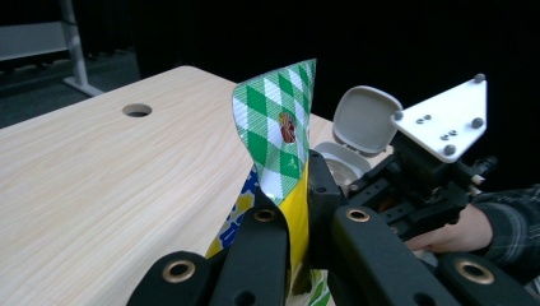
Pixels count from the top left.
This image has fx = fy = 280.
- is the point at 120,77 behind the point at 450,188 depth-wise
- yes
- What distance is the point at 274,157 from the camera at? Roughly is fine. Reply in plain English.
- That's 7 cm.
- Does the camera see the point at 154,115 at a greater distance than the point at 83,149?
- yes
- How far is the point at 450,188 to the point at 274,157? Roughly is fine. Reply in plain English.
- 20 cm
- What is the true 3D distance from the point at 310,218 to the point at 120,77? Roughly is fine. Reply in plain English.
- My estimate is 225 cm.
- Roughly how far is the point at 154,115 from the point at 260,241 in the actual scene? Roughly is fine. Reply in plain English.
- 49 cm
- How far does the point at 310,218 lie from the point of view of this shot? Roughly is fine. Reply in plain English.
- Estimated at 8 cm.
